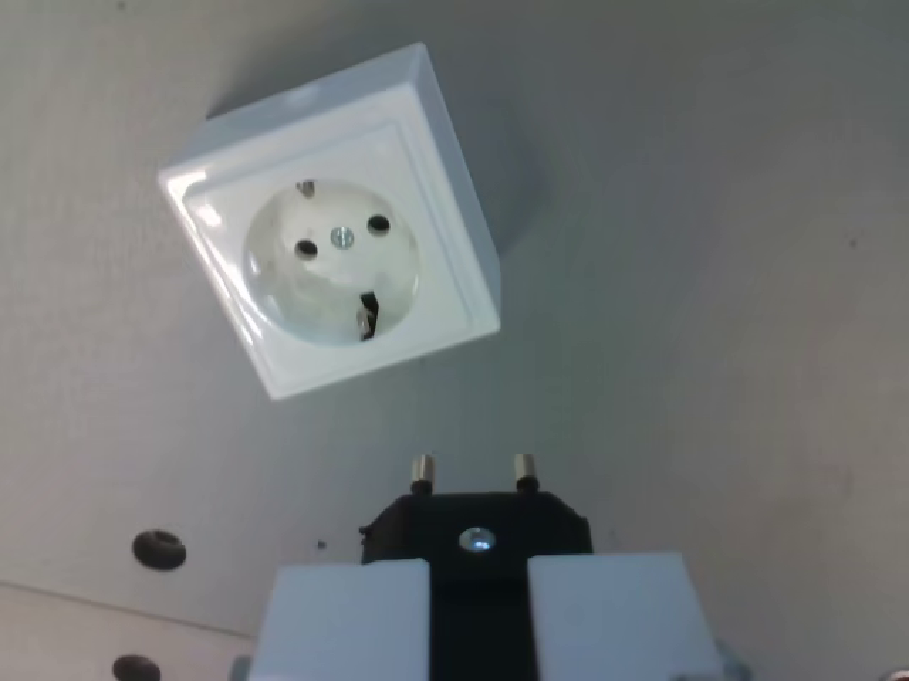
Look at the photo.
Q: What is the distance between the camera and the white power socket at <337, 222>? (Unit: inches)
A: Depth: 7.9 inches.
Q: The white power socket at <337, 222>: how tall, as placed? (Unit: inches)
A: Its top is 2.1 inches up.
